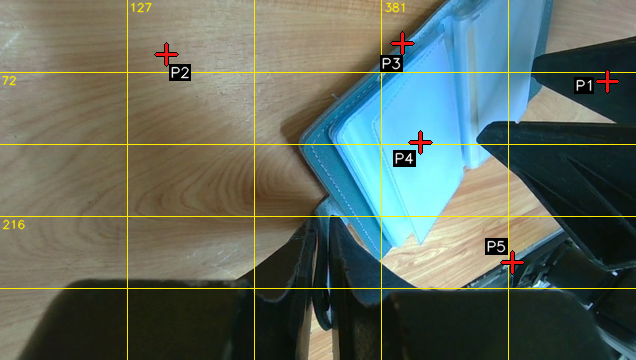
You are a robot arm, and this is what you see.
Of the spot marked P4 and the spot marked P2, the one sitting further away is the spot marked P4.
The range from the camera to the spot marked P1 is 17 centimetres.
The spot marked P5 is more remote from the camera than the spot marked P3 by 25 centimetres.
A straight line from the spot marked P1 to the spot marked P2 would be 21 centimetres long.
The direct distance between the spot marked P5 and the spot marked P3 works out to 35 centimetres.
